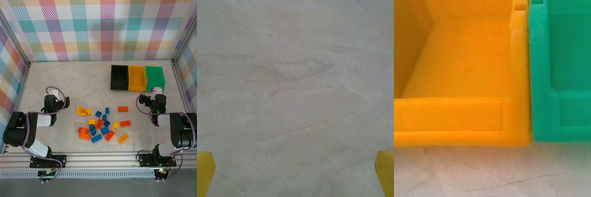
Using depth, how far is the surface at (497, 144) from the surface at (460, 81), in meters? Leave out the unit.
=> 0.092
I'm trying to tell which is farther from the camera, the surface at (397, 3) or the surface at (408, 130).
=> surface at (397, 3)
Along the viewing direction, how far away is the surface at (460, 81), in meters? Leave out the unit.
=> 0.243
Estimate, in the real 3D scene, the distance from the surface at (398, 107) to the surface at (397, 3). I need it in meters. Leave out the unit.
=> 0.109
which is nearer, the surface at (398, 107) or the surface at (573, 33)
=> surface at (398, 107)
